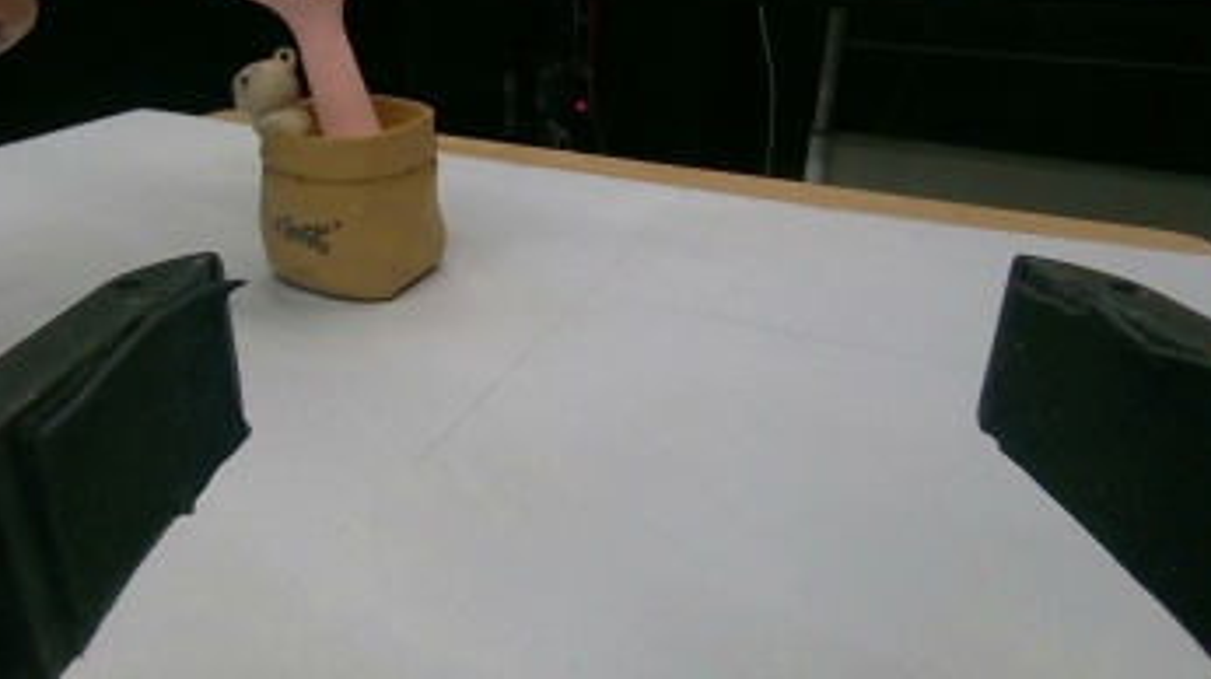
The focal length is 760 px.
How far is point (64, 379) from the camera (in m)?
0.062
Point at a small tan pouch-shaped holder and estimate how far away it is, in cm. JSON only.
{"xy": [351, 197], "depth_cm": 31.8}
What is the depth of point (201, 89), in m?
1.472
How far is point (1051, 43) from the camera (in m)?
1.405
